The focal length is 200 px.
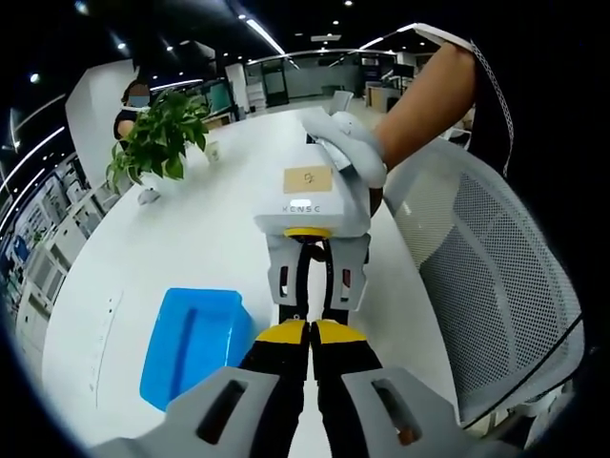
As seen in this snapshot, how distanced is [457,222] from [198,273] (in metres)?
0.437

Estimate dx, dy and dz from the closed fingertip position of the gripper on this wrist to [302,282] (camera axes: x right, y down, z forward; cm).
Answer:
(-1.0, -1.2, 5.8)

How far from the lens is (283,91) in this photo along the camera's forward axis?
511.7 centimetres

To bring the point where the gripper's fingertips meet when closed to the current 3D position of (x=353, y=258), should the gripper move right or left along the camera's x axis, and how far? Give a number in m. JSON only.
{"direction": "right", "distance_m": 0.031}

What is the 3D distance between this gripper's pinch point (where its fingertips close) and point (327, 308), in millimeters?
47

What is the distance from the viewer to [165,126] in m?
0.377

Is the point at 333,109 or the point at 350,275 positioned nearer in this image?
the point at 350,275

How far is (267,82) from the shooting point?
4.887 meters

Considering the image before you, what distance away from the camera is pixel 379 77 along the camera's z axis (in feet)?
13.278

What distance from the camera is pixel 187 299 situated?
0.229m

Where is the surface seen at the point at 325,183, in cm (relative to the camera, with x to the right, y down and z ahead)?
(1.0, -2.8, 11.7)

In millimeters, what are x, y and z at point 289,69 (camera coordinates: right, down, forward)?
(-603, -4801, 4582)

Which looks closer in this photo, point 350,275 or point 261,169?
point 350,275

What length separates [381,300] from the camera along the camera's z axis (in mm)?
238

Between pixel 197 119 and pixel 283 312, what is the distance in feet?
1.864

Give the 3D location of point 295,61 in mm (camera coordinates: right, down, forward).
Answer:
(-399, -4978, 4401)

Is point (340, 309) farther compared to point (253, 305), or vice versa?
point (253, 305)

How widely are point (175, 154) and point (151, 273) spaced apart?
335 mm

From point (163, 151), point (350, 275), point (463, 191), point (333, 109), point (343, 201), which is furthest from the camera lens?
point (333, 109)

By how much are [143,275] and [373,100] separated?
209.28 inches

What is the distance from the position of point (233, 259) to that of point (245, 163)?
1.422 ft

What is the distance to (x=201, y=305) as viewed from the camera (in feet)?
0.775

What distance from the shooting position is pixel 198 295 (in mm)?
219

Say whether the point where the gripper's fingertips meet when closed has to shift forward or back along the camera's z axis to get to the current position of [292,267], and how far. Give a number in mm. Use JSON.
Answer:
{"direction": "forward", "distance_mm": 50}

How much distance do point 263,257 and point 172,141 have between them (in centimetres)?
41.7

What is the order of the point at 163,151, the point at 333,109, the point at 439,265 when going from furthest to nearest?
the point at 333,109, the point at 163,151, the point at 439,265

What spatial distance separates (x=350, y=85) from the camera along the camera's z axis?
4760 millimetres
